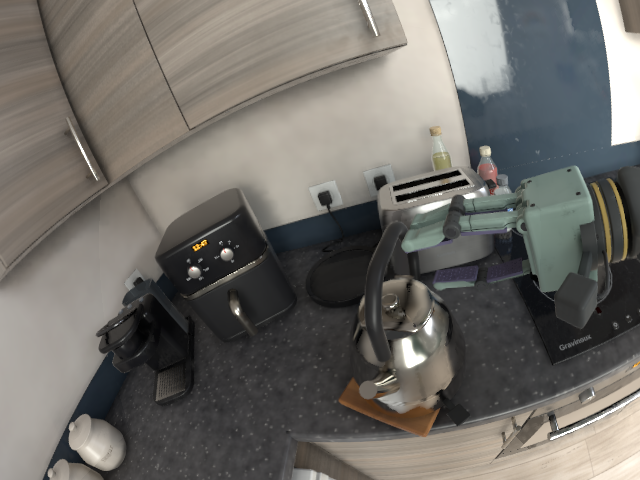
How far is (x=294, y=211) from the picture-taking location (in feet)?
2.901

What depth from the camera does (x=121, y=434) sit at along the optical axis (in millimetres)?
465

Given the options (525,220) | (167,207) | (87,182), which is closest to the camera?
(525,220)

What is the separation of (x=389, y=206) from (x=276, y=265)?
0.298 m

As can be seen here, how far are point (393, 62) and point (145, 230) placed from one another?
1.010m

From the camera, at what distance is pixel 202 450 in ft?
1.404

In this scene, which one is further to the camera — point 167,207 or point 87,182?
point 167,207

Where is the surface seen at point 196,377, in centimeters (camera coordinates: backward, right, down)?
(-61.1, -31.5, 35.1)

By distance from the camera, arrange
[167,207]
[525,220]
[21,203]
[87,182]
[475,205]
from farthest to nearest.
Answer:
[167,207]
[87,182]
[21,203]
[475,205]
[525,220]

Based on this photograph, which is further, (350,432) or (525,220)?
(350,432)

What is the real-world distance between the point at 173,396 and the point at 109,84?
2.357ft

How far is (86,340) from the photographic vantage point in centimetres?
59.6

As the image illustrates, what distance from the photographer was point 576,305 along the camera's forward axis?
0.110 m

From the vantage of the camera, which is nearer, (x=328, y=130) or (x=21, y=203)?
(x=21, y=203)

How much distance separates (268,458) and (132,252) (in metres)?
0.824

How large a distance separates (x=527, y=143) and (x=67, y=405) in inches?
59.97

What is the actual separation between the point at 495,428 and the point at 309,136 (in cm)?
84.8

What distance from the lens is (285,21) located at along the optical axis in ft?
1.063

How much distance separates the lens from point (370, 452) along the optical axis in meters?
0.514

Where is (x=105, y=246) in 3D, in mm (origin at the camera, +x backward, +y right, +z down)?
(-749, -716, 22)

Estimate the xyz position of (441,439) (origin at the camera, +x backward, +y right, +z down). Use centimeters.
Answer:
(-43.9, 25.0, 41.0)

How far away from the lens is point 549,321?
388mm

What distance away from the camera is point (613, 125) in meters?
0.519
